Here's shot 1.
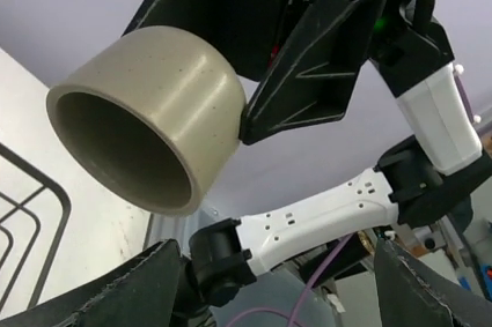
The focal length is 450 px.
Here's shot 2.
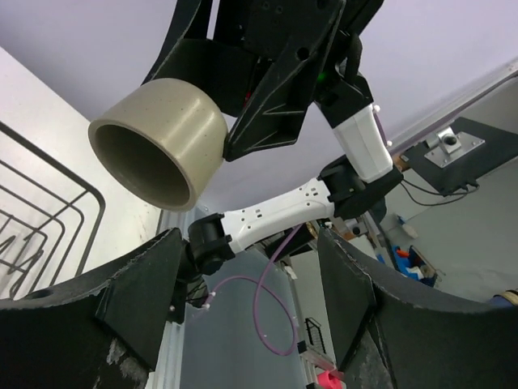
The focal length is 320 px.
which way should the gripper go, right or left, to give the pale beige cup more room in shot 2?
Right

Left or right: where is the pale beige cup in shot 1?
Left

